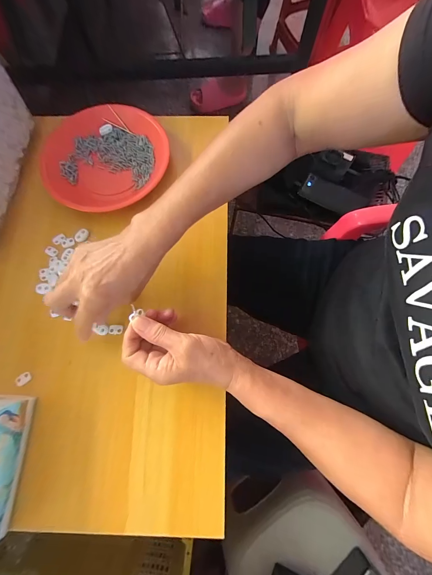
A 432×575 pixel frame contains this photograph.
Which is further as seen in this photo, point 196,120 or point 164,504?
point 196,120

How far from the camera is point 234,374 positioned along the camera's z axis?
275 millimetres

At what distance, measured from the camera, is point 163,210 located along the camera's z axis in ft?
0.894

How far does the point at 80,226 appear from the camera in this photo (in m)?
0.386

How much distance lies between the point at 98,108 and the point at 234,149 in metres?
0.296

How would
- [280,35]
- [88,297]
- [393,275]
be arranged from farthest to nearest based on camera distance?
[280,35] → [88,297] → [393,275]

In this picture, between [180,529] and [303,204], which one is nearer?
[180,529]

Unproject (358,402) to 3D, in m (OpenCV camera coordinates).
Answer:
(0.187, 0.152, 0.330)

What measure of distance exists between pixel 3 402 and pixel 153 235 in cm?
25.2

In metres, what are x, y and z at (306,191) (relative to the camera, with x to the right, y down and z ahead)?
(0.216, -0.231, 0.602)

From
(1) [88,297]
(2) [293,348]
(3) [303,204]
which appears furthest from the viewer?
(2) [293,348]

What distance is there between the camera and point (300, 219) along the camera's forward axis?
0.612 metres

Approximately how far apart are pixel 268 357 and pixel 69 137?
0.758 metres

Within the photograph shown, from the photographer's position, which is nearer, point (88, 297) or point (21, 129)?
point (88, 297)

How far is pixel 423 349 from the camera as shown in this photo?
0.634ft

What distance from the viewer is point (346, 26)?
0.741 m

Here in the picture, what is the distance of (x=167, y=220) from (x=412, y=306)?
0.789 ft

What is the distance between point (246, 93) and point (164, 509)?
136.5 cm

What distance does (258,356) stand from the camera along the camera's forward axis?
0.833 meters

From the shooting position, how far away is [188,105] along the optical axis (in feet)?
3.811

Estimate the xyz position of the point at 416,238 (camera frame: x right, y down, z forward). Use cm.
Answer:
(16.0, -3.9, 20.2)

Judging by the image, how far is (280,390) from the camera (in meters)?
0.284

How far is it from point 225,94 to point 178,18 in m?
0.612
